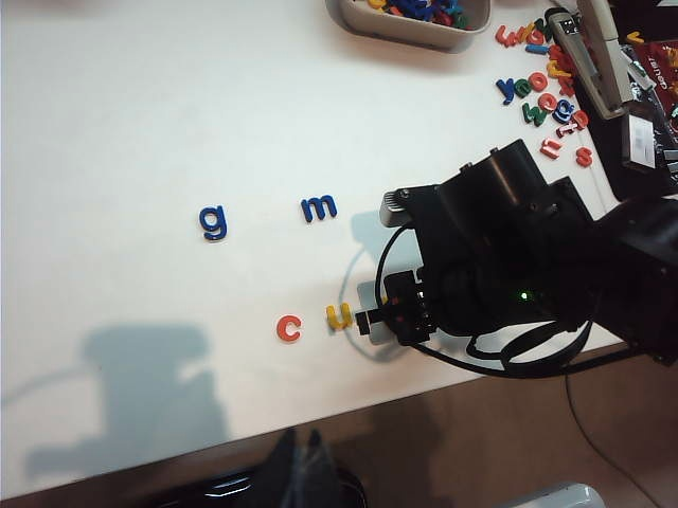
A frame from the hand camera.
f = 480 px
Check which of the spot at pixel (493, 114) and the spot at pixel (345, 235) is farther from the camera. -> The spot at pixel (493, 114).
Looking at this photo, is the spot at pixel (605, 455) or the spot at pixel (290, 67) farther from where the picture was taken? -> The spot at pixel (605, 455).
Need the camera-distance difference: the spot at pixel (654, 440) minus the spot at pixel (406, 385). [centimetres] No need to be exact. -> About 89 cm.
What's the range from the camera to the spot at pixel (25, 156) (centimetres)? No need to be exact. -> About 43 cm.
